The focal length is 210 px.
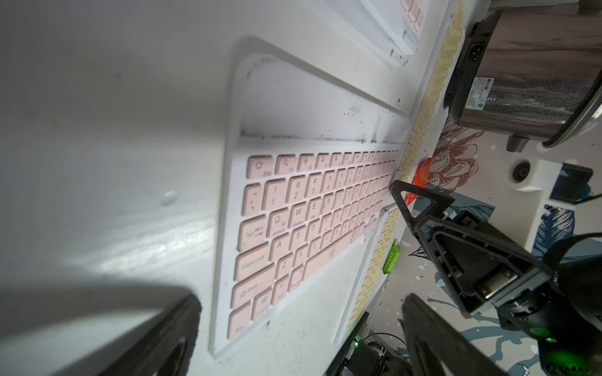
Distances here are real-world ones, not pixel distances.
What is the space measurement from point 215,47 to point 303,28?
4.1 centimetres

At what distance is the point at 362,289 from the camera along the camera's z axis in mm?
384

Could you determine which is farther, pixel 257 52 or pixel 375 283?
pixel 375 283

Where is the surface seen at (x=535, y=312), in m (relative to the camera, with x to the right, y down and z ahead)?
(0.220, 0.113, 0.198)

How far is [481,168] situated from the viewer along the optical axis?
1.772 feet

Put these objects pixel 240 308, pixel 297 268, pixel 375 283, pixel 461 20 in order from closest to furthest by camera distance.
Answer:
pixel 240 308 < pixel 297 268 < pixel 461 20 < pixel 375 283

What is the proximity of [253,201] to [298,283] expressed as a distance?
0.319 feet

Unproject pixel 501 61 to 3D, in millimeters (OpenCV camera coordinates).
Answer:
(312, -177, 328)

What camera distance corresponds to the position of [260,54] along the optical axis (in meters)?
0.078

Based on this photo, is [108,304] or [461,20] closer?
[108,304]

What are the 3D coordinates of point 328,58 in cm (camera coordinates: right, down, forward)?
(1.4, -5.9, 10.6)

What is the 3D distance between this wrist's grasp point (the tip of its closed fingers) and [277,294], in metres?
0.061

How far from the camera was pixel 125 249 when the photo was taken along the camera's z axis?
0.066 m

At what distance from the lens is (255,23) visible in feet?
0.236

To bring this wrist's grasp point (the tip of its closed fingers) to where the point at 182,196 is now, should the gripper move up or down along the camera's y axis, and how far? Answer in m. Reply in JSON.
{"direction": "up", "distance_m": 0.046}

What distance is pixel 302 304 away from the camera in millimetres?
194

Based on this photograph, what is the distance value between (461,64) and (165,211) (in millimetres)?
478

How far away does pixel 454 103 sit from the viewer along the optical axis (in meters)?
0.392

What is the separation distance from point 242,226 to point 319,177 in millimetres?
60

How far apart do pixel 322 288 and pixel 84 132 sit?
219 millimetres

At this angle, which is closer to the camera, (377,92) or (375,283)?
(377,92)

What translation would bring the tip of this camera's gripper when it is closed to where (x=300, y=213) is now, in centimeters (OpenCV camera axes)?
(0.0, -3.2, 4.2)

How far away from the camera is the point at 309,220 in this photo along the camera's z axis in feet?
0.487

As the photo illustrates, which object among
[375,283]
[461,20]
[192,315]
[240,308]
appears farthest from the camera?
[375,283]

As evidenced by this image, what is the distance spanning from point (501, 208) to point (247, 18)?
0.277 m

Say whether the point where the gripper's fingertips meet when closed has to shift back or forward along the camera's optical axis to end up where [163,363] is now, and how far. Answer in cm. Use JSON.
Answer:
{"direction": "back", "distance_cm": 2.2}

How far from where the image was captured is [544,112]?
1.036 feet
